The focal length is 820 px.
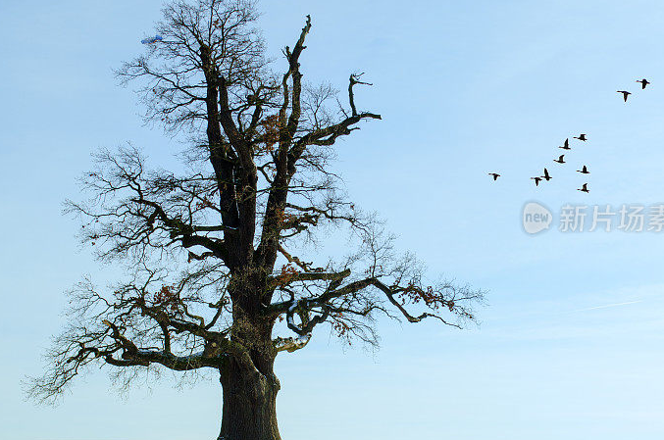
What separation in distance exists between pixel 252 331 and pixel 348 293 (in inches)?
151

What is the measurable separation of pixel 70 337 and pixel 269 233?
772 centimetres

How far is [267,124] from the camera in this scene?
30.1 meters

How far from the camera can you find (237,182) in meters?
30.9

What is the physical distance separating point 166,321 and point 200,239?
387 cm

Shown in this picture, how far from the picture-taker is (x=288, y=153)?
31.9 meters

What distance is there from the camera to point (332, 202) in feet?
103

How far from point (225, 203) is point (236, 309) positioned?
4.29 meters

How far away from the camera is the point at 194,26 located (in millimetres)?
30773

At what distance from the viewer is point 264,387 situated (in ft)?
95.8

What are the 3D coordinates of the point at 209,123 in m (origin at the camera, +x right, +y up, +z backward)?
(-4.66, 3.66, -31.37)

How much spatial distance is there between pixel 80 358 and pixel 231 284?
5.68 metres

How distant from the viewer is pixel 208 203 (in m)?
30.5

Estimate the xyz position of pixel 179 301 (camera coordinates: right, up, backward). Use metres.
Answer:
(-5.20, -2.78, -28.24)

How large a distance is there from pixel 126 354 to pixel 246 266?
5135 millimetres

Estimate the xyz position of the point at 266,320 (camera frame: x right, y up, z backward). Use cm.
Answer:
(-240, -370, -3017)

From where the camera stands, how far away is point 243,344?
28.6 metres

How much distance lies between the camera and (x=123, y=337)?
28.3m
